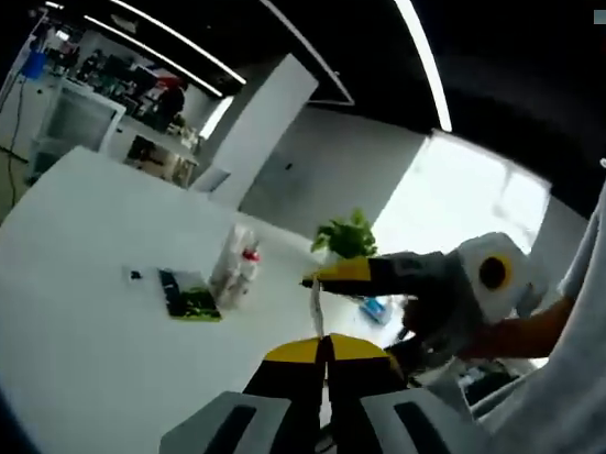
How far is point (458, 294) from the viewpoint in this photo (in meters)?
0.144

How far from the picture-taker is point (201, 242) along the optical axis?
69.7 cm

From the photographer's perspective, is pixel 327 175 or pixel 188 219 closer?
pixel 188 219

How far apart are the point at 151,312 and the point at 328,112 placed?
12.678 ft

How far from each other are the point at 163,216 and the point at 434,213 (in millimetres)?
2492

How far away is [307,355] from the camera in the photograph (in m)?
0.085

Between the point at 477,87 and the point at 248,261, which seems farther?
the point at 477,87

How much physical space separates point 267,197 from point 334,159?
1.228 metres

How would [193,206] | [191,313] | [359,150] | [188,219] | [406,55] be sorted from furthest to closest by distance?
[359,150], [406,55], [193,206], [188,219], [191,313]

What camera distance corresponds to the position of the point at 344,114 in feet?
10.919

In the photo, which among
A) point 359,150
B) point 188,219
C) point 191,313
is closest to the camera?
point 191,313

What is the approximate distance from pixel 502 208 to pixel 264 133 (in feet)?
9.872

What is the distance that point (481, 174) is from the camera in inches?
79.31

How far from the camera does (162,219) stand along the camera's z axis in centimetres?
65.3

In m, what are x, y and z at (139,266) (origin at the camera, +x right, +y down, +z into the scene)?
(-0.348, 0.081, 0.399)

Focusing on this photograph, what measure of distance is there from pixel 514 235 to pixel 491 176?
0.724 metres

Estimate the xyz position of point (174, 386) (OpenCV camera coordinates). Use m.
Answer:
(-0.181, 0.213, 0.226)

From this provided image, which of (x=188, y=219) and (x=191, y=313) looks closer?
(x=191, y=313)

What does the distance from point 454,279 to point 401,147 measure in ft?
9.677

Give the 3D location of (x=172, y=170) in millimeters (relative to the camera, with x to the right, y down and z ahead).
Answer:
(-2438, -1027, 3750)

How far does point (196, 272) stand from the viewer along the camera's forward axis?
0.526 meters

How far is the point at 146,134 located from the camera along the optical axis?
1954 millimetres

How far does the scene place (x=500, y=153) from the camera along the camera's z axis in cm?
184.8
